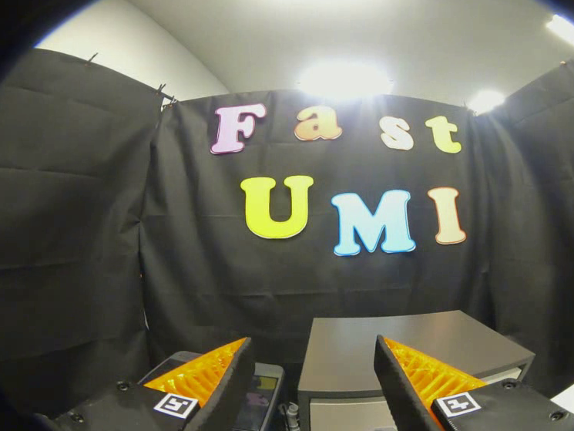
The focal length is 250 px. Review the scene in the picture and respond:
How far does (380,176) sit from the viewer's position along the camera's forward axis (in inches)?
41.90

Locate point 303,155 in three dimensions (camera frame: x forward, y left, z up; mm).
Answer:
(1146, -69, 322)

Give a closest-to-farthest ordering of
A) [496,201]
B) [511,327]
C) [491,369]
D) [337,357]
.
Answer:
[491,369]
[337,357]
[511,327]
[496,201]

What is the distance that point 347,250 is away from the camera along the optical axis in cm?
102.2

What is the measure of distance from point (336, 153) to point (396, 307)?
0.833 metres

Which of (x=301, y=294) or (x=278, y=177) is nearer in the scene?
(x=301, y=294)

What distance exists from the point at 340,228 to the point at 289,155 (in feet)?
1.493

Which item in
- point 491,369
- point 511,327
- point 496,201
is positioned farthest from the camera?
point 496,201

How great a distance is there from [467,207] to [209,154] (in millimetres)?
1242

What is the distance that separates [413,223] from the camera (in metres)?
0.989

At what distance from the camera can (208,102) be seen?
124.0 cm

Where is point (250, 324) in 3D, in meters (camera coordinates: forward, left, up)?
(0.976, 0.171, -0.522)

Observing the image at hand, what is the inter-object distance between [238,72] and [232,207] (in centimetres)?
218.5

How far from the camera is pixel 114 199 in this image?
2.956 feet

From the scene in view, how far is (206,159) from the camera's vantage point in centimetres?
113.8

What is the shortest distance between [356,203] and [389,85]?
2076 millimetres

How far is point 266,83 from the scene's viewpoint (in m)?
2.504

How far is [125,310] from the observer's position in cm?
80.8

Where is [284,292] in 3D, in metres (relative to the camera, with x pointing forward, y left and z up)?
(1.008, 0.015, -0.366)

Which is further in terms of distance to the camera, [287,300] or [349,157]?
[349,157]

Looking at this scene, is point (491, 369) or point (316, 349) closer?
point (491, 369)

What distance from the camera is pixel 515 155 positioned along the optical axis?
2.520 ft

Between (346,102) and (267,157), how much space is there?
557 millimetres
